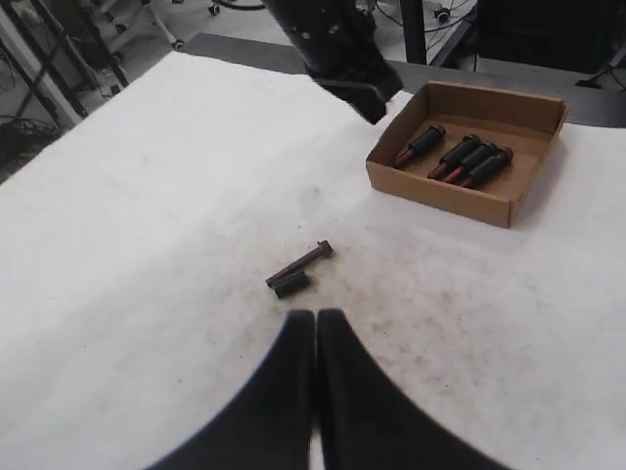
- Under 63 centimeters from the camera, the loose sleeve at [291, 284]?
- Yes
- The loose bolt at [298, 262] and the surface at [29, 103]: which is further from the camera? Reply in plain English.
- My answer is the surface at [29, 103].
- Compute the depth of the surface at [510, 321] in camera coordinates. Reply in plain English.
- It's roughly 40.1 centimeters from the lens.
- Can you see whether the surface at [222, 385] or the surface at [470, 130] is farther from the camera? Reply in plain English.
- The surface at [470, 130] is further away.
